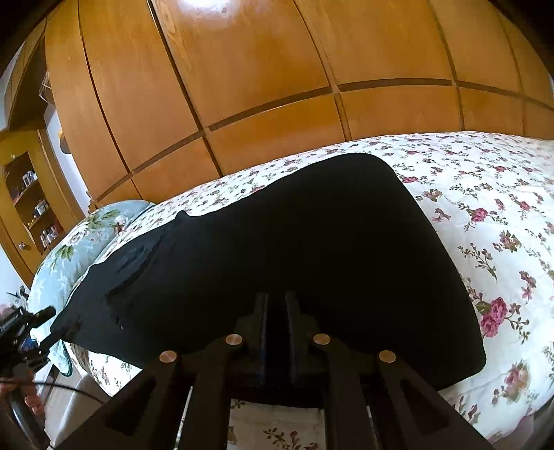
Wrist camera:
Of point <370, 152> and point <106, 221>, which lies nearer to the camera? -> point <370, 152>
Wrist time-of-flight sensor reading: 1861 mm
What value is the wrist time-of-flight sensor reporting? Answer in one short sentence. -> The wrist time-of-flight sensor is reporting 1861 mm.
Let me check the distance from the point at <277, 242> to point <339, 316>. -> 7.2 centimeters
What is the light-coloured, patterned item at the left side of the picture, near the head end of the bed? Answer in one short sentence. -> It is a pillow with a pale blue and green pattern.
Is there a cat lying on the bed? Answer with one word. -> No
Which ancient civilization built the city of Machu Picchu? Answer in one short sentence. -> Machu Picchu was built by the Inca.
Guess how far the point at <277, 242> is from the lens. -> 15.9 centimeters
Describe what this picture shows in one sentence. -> A dark piece of fabric or clothing lies spread out on a bed with a white floral cover, in front of brown wooden panels, with the gripper's dark fingers at the bottom of the view.
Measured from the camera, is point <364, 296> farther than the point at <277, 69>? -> no
